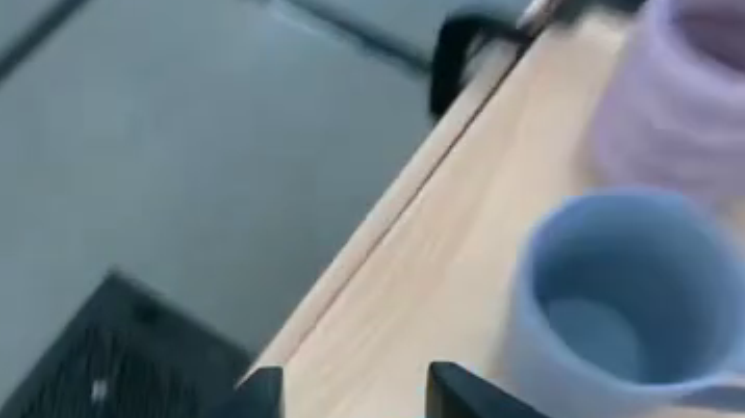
> From the fingertips, how far forward (along the gripper axis) is the purple mug @ column 737, row 55?
A: 255 mm B: 156 mm
A
> Please state the horizontal and vertical adjustment that aligns the gripper's axis with the purple mug @ column 737, row 55.
A: 213 mm left and 46 mm up B: 213 mm right and 46 mm up C: 213 mm left and 46 mm down D: 213 mm right and 46 mm down
B
